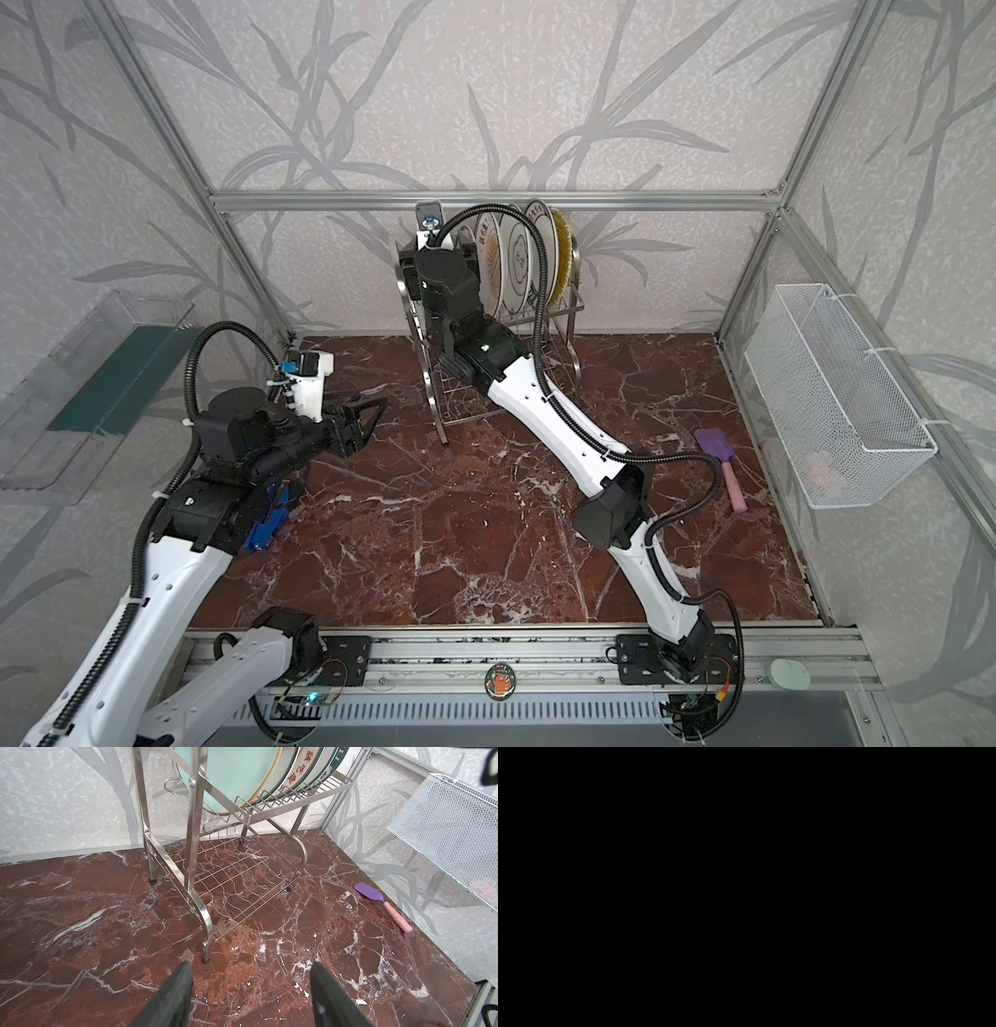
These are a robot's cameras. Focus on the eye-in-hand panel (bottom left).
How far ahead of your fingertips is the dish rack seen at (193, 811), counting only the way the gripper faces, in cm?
16.7 centimetres
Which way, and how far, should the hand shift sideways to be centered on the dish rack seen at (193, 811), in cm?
left by 6.8 centimetres
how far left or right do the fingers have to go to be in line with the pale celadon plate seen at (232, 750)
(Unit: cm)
left by 2.5 centimetres
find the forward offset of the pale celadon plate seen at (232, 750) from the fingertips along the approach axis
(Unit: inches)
9.0 inches
